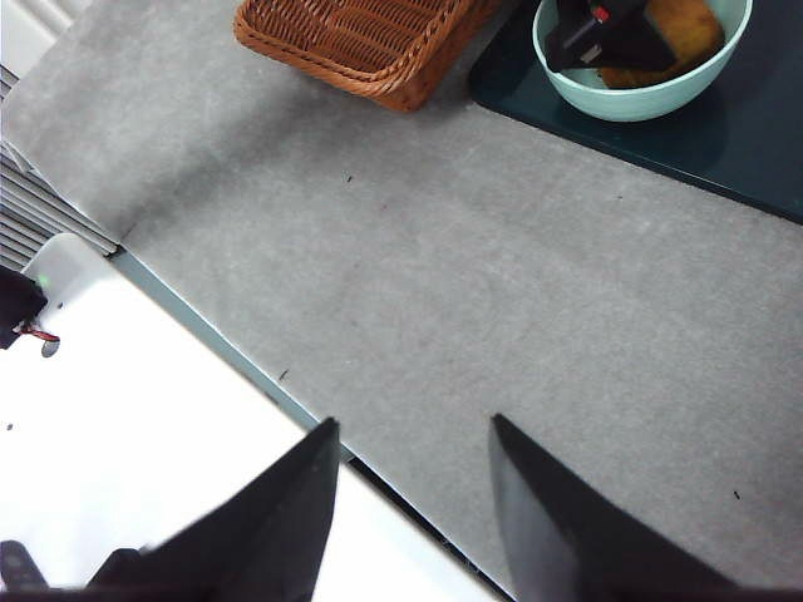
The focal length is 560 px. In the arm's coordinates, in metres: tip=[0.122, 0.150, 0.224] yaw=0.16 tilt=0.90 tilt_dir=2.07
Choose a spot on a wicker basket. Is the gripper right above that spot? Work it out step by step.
Wicker basket: pixel (385, 50)
Going straight down, the gripper lands at: (561, 523)
Error right in the picture ~ -0.098 m
Error up in the picture ~ 0.359 m
Picture right, in the arm's axes = (cos(yaw), sin(yaw)) = (cos(0.16), sin(0.16)) = (0.987, 0.159)
Picture up, in the arm's axes = (-sin(yaw), cos(yaw)) = (-0.159, 0.987)
Move = error right * picture right + error up * picture up = -0.098 * (0.987, 0.159) + 0.359 * (-0.159, 0.987) = (-0.154, 0.339) m
New position = tip + move = (0.122, 0.150) + (-0.154, 0.339) = (-0.032, 0.489) m
Length of the move = sqrt((-0.154)**2 + 0.339**2) = 0.372 m
Lined up (within 0.02 m)? 0.372 >= 0.02, so no
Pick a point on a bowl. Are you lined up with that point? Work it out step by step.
Bowl: pixel (581, 87)
Going straight down, the gripper lands at: (561, 523)
Error right in the picture ~ 0.045 m
Error up in the picture ~ 0.229 m
Picture right, in the arm's axes = (cos(yaw), sin(yaw)) = (cos(0.16), sin(0.16)) = (0.987, 0.159)
Picture up, in the arm's axes = (-sin(yaw), cos(yaw)) = (-0.159, 0.987)
Move = error right * picture right + error up * picture up = 0.045 * (0.987, 0.159) + 0.229 * (-0.159, 0.987) = (0.008, 0.233) m
New position = tip + move = (0.122, 0.150) + (0.008, 0.233) = (0.130, 0.383) m
Length of the move = sqrt(0.008**2 + 0.233**2) = 0.233 m
Lined up (within 0.02 m)? 0.233 >= 0.02, so no
